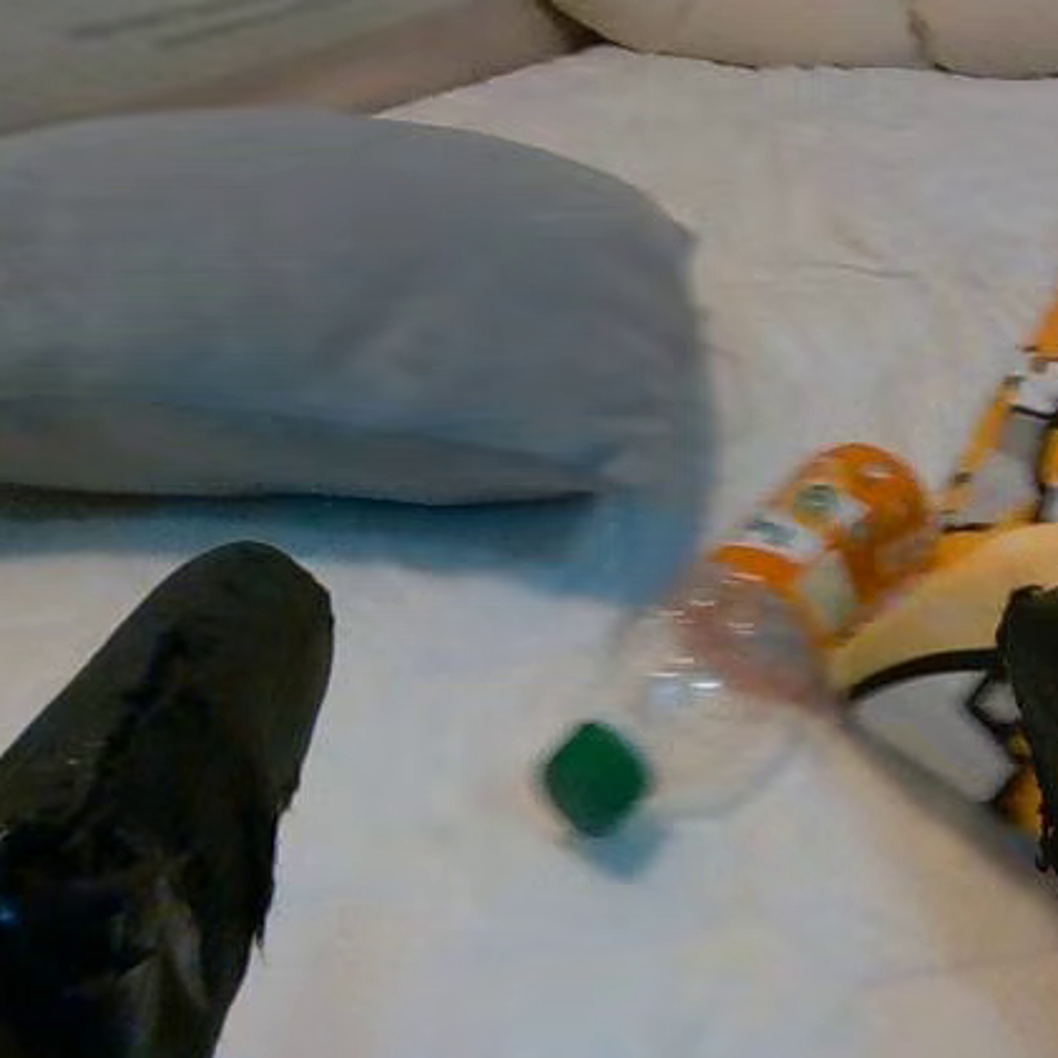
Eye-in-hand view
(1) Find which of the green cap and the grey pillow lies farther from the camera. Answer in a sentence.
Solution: The grey pillow is further.
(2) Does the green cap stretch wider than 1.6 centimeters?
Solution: yes
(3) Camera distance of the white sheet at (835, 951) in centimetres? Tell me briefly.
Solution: About 26.1 centimeters.
